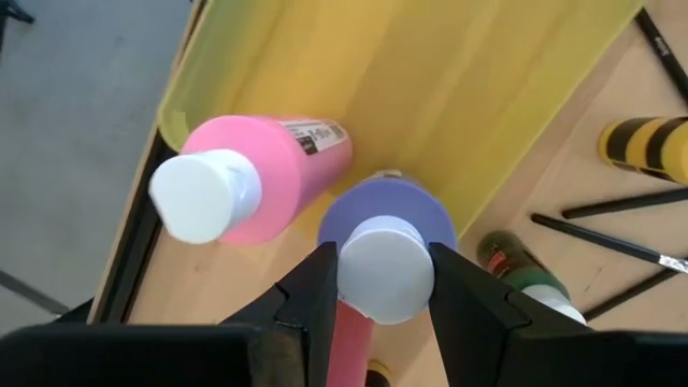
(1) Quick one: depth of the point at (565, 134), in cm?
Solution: roughly 23.3 centimeters
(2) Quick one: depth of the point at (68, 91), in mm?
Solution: roughly 1206 millimeters
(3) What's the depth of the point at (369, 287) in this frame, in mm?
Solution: roughly 99 millimeters
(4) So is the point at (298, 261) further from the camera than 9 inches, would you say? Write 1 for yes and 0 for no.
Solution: 1
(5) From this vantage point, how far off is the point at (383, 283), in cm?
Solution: roughly 9.8 centimeters
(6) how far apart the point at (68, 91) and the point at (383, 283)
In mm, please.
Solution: roughly 1535 millimeters
